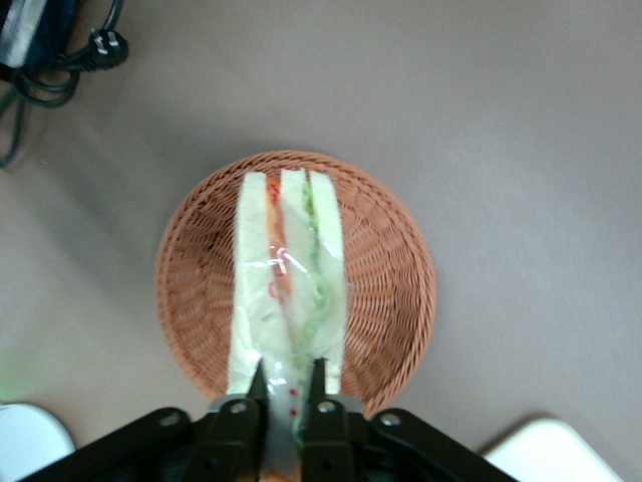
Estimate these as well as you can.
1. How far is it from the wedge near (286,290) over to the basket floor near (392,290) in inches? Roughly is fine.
11 inches
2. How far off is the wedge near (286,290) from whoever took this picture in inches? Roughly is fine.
6 inches
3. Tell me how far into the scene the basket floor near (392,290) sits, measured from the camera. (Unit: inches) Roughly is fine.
17 inches
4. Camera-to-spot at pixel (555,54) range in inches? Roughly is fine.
15 inches
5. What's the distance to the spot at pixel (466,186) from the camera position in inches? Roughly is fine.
16 inches
